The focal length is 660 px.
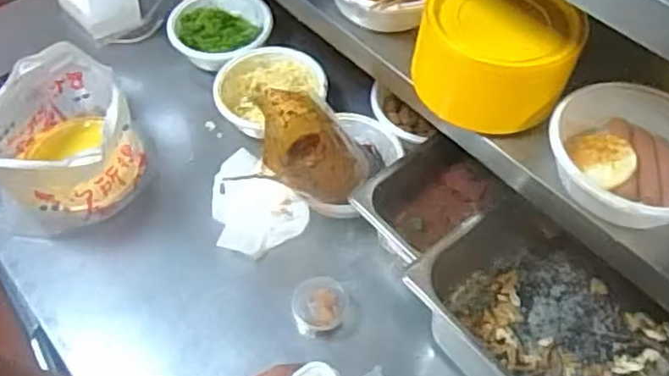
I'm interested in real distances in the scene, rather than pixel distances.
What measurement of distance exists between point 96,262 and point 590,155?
26.03 inches

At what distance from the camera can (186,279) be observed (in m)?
0.91

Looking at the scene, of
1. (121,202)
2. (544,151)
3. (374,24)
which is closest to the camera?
(544,151)

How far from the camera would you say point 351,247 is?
0.93m

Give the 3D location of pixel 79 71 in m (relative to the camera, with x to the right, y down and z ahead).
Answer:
(-0.365, -0.167, 0.949)

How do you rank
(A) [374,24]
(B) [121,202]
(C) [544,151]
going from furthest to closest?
(B) [121,202], (A) [374,24], (C) [544,151]

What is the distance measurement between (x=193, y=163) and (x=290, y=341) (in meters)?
0.34

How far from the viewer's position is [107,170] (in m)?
0.88

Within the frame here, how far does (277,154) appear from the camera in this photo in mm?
900

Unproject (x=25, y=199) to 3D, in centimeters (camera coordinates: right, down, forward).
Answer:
(-40.0, 1.5, 86.6)

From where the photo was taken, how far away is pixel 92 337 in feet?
2.80

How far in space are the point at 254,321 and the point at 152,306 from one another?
139mm

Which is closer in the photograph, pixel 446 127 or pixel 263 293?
pixel 446 127

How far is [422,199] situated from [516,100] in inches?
10.36

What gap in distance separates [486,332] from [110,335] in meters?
0.47

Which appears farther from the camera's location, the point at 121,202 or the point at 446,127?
the point at 121,202

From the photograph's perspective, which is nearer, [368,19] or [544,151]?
[544,151]

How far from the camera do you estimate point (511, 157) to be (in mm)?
726

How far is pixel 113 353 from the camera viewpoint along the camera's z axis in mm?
841

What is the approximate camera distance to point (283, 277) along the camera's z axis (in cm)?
89.8

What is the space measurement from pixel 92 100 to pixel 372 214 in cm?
46.6

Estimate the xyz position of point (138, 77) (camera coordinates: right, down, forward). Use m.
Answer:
(-0.359, -0.203, 1.214)

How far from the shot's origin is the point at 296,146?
3.153 feet
